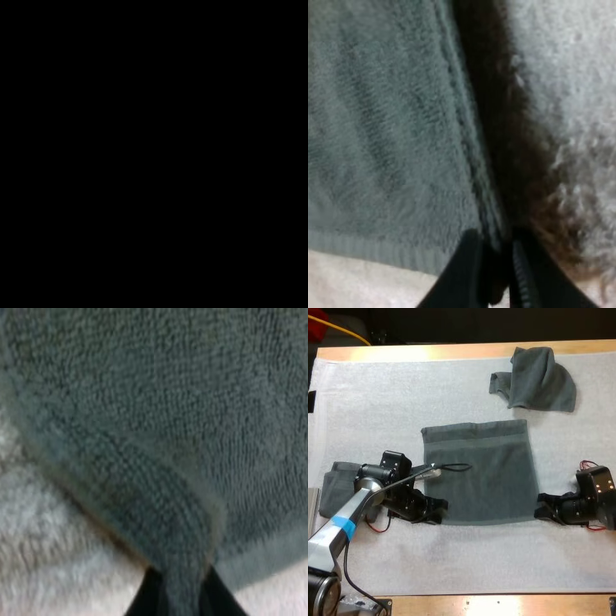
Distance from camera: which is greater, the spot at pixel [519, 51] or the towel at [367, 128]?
the towel at [367, 128]
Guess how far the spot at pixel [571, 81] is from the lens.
0.097 m
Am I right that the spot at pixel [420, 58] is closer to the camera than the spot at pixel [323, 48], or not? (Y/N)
Y
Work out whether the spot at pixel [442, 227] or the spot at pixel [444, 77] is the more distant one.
the spot at pixel [442, 227]
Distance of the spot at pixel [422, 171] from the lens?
0.143 m
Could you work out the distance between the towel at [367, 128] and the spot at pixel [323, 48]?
0.036 m
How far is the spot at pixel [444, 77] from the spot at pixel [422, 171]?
0.039 m
